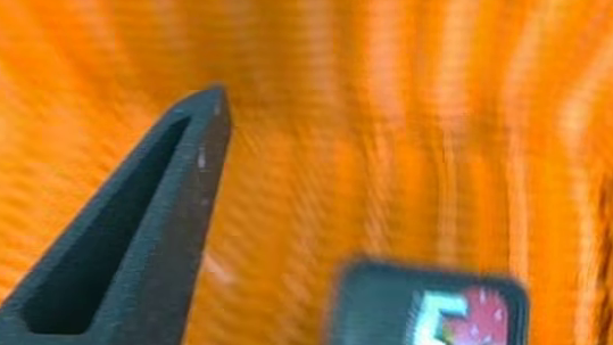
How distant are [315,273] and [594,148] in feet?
0.346

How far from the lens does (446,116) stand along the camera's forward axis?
0.254m

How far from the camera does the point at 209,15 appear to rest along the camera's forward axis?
23.1 cm

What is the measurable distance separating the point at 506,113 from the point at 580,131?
0.027m

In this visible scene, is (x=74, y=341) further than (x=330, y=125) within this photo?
No

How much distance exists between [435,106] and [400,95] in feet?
0.043

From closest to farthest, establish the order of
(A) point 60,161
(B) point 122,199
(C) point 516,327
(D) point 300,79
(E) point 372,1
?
(B) point 122,199
(C) point 516,327
(E) point 372,1
(D) point 300,79
(A) point 60,161

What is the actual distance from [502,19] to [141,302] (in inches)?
6.20

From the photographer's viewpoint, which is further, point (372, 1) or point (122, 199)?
point (372, 1)

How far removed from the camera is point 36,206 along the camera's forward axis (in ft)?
0.872

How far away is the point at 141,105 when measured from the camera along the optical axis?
27.2 centimetres

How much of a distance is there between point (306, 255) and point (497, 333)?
0.346 feet

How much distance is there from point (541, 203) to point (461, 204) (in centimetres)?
2.8

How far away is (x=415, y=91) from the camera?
0.246m

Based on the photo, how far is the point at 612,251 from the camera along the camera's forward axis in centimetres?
24.2

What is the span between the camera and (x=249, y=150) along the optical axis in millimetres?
266

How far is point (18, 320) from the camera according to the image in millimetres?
88

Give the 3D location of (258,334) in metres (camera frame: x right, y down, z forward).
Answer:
(-0.014, 0.052, 0.246)

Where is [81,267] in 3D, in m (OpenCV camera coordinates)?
(-0.028, 0.012, 0.099)

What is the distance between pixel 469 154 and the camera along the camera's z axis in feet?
0.845

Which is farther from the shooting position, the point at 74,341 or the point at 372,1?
the point at 372,1

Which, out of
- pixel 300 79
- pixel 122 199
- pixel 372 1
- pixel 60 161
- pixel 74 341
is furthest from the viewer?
pixel 60 161

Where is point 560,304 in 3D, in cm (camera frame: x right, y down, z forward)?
(8.5, 4.4, 23.9)
